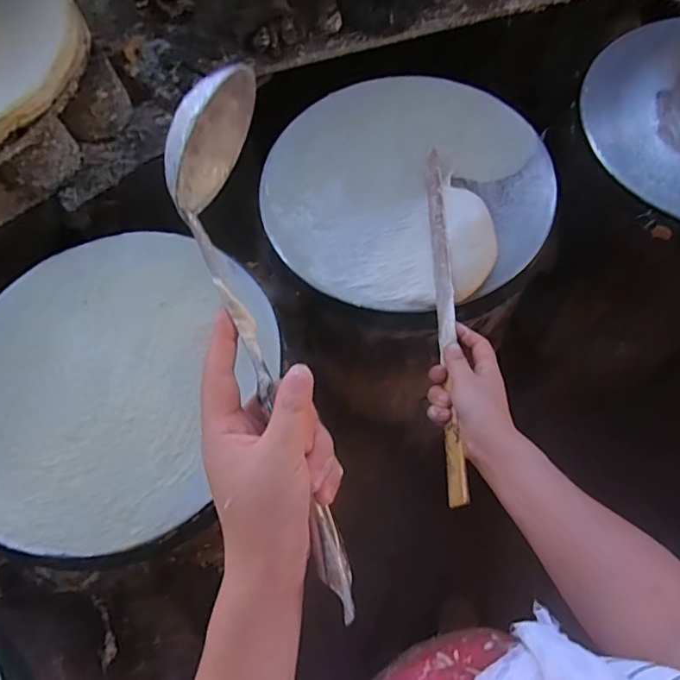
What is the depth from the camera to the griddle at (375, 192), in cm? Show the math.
Opposite edges: (259, 193), (556, 193)
Physical span across the view: about 37.0 cm
Span in the image = 556 - 259 = 297 px
Focal length: about 520 px
Depth = focal length * physical span / span in the image = 520 * 37.0 / 297 = 64.8 cm
